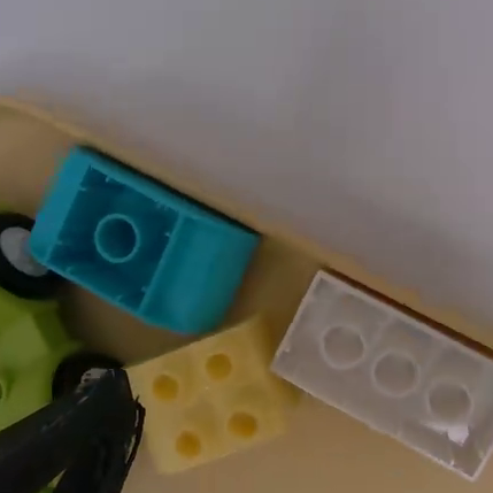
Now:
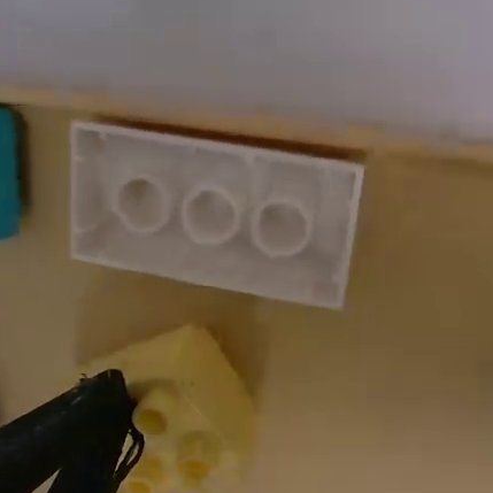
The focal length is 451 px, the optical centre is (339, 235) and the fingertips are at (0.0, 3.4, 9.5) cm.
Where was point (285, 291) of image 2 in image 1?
[435, 452]
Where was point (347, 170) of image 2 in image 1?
out of view
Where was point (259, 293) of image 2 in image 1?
[415, 448]
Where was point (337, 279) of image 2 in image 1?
[482, 456]
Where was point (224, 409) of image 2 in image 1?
out of view
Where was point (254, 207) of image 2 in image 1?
[431, 379]
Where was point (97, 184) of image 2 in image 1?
[314, 320]
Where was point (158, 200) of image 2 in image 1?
[356, 348]
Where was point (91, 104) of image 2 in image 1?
[325, 255]
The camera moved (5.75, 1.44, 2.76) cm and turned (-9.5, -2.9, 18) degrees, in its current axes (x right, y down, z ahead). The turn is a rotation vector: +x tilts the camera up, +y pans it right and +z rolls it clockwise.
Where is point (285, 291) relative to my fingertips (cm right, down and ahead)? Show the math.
Match in image 1: (435, 452)
Lens distortion: small
With the camera's turn undone = (435, 452) rotated by (9.5, 2.9, -18) degrees = (501, 329)
Disparity in x = 501 - 285 = 216 px
Pixels from centre = 501 - 339 = 162 px
Depth = (focal length * move right - pixels from centre * move ahead) / disparity = (451 * 5.75 - 162 * 2.76) / 216 = (2593.25 - 447.12) / 216 = 2146.13 / 216 = 9.9 cm
Right of the camera = (x - centre x) * depth / focal length = (285 - 339) * 9.9 / 451 = -1.2 cm
Down from the camera = (y - centre y) * depth / focal length = (291 - 235) * 9.9 / 451 = 1.2 cm
From the fingertips = (right, down, depth) - fingertips = (-1.2, 1.2, 9.9) - (0.0, 3.4, 9.5) = (-1.2, -2.2, 0.4) cm
Between the fingers? no
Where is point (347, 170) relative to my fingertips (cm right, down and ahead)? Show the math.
Match in image 1: out of view, so can't triangulate
Estimated depth ~ 9.0 cm
Right of the camera = (x - centre x) * depth / focal length = (347 - 339) * 9.0 / 451 = 0.2 cm
Down from the camera = (y - centre y) * depth / focal length = (170 - 235) * 9.0 / 451 = -1.3 cm
From the fingertips = (right, down, depth) - fingertips = (0.2, -1.3, 9.0) - (0.0, 3.4, 9.5) = (0.2, -4.7, -0.5) cm
Between the fingers? no
